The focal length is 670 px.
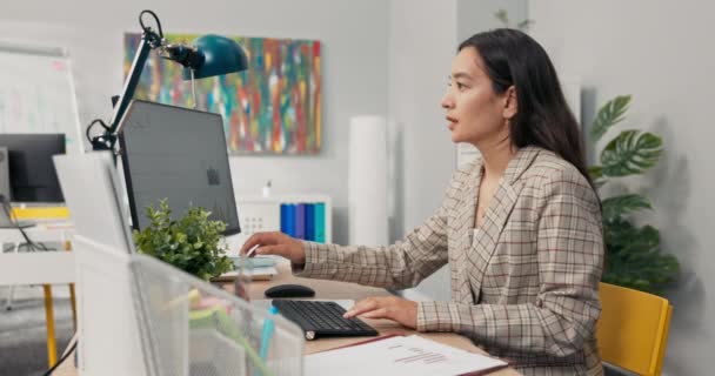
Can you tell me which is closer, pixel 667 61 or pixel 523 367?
pixel 523 367

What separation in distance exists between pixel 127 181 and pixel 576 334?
83 cm

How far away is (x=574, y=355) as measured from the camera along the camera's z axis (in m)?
1.20

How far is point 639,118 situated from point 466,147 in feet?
2.92

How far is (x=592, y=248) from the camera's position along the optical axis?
117 centimetres

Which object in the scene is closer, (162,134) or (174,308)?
(174,308)

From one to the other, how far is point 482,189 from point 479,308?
14.4 inches

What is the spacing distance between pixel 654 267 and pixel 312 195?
2574mm

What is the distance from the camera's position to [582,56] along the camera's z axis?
3156 mm

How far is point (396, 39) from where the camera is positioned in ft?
15.8

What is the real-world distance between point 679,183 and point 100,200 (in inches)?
94.6

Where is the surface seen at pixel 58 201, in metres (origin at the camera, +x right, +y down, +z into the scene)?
(-1.29, 0.06, 2.90)

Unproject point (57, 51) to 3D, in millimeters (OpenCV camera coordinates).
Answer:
(-1984, -905, 4430)

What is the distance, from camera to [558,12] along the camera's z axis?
11.1 feet

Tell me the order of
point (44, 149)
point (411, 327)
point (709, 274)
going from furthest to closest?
point (44, 149), point (709, 274), point (411, 327)

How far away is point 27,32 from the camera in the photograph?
4441 millimetres

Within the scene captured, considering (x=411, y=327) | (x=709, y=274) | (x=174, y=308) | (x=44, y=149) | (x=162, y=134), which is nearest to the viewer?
(x=174, y=308)

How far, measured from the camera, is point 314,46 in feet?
15.7

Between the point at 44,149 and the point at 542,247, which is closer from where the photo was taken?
the point at 542,247

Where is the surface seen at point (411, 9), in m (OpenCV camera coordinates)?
(0.36, -1.19, 4.48)

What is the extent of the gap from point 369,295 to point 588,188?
1.69ft

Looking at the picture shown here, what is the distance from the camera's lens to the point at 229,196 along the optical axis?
1.73 m

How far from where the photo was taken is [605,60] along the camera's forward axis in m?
2.97
